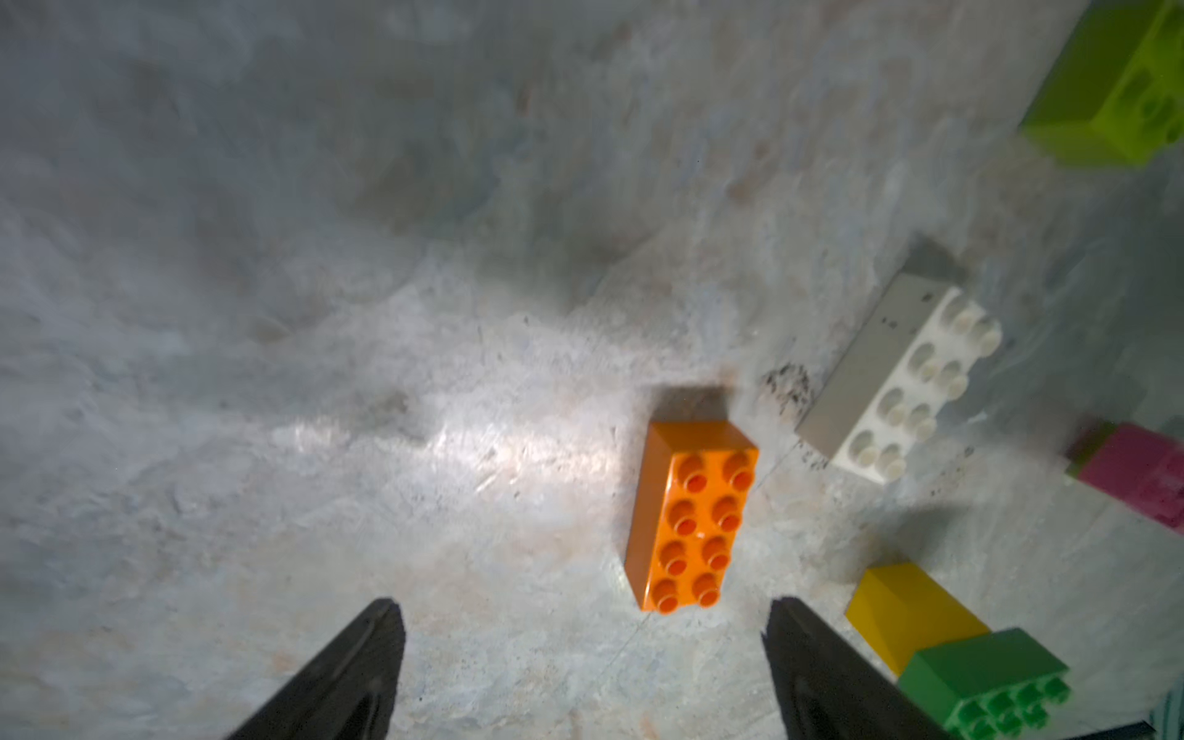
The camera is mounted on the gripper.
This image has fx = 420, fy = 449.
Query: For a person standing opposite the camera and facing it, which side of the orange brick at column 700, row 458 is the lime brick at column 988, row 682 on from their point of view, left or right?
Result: Left.
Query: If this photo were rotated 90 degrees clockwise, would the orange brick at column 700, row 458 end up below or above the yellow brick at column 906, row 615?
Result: Above.
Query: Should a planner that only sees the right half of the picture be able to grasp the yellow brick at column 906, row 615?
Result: Yes.
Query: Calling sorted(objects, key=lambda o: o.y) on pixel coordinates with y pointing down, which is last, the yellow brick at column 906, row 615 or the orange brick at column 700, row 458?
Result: The yellow brick.
